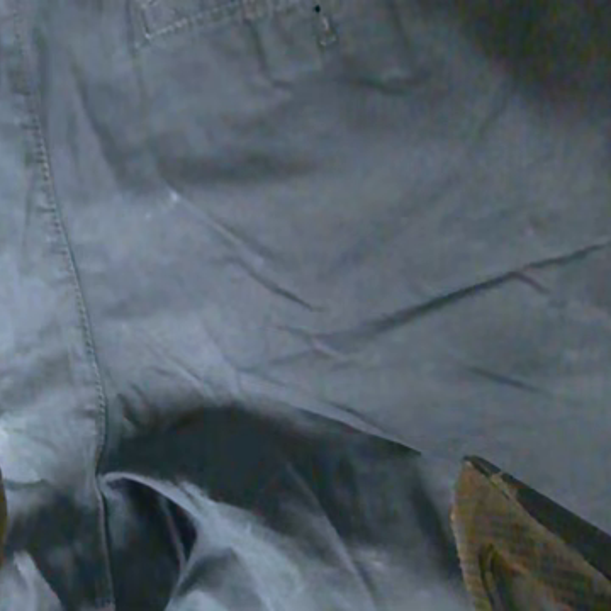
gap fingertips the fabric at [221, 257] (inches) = 6.2
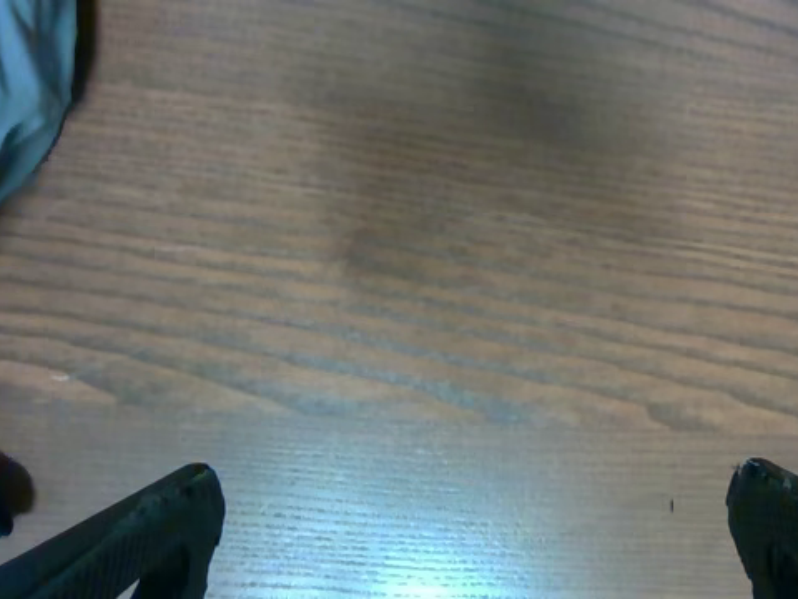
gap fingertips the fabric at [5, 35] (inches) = 9.7
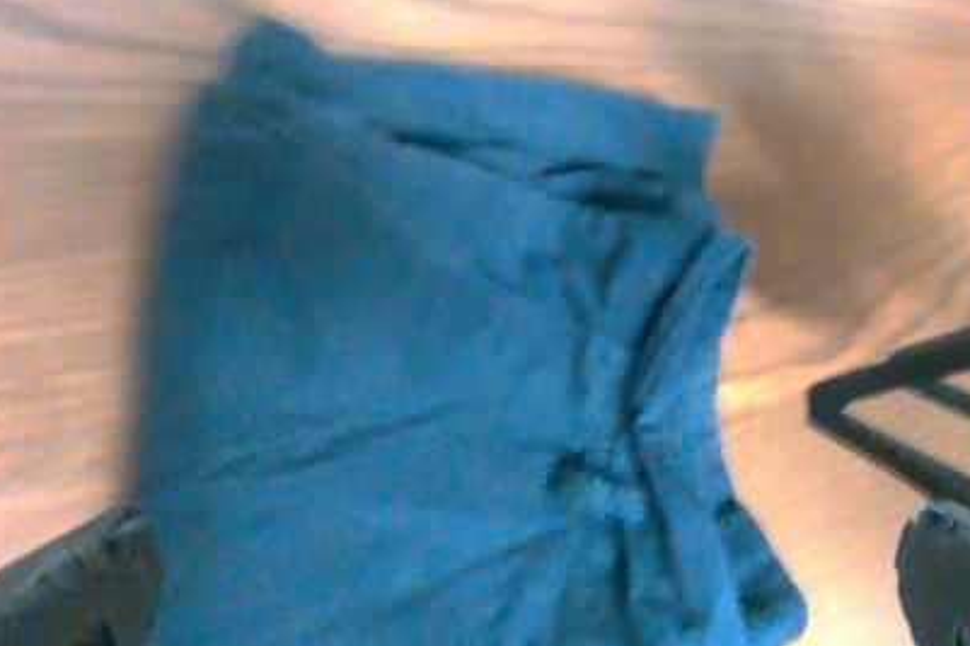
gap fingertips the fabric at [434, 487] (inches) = 8.8
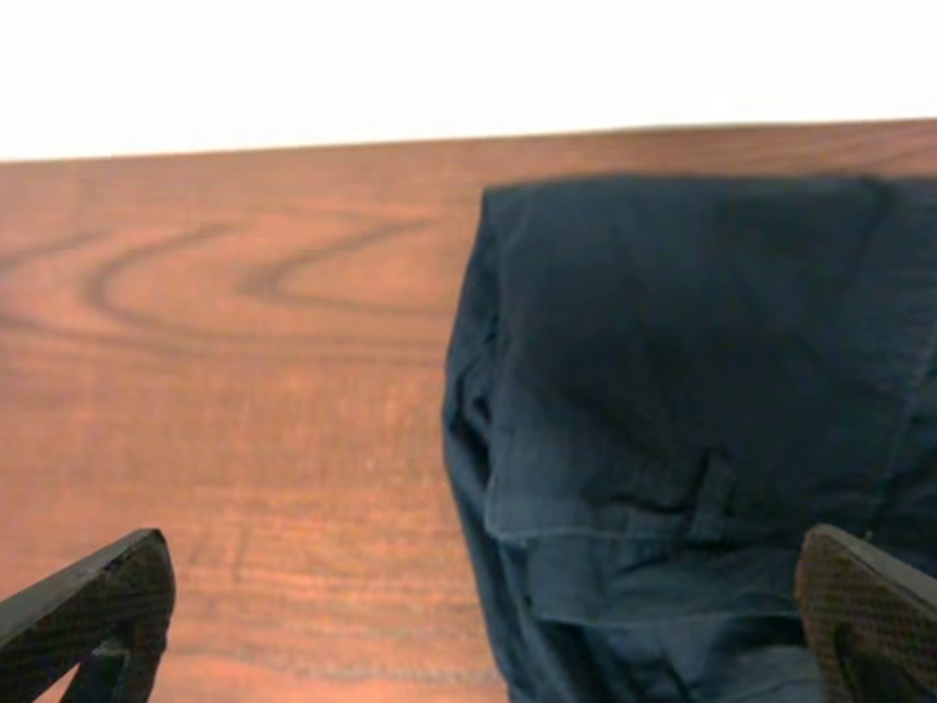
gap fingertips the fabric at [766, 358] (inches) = 8.5
